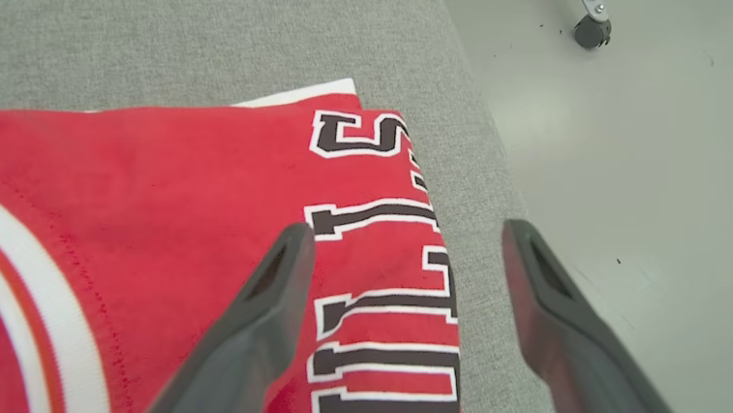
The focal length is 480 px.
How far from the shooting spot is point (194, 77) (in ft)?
0.739

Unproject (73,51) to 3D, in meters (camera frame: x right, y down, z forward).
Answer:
(-0.132, -0.070, 0.217)

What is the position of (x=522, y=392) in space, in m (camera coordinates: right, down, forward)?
(0.069, 0.083, 0.209)

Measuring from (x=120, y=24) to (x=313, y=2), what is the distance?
97 mm

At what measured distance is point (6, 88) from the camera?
20.3cm

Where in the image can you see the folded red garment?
(158, 238)

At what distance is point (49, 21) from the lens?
0.219 metres

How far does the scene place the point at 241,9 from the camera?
0.250 metres

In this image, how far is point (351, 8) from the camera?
261 millimetres

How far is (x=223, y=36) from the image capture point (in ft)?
0.786

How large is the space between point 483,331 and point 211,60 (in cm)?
18.0

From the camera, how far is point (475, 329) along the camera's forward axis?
0.211 m

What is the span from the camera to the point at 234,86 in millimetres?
227

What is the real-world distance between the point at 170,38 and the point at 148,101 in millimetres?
38
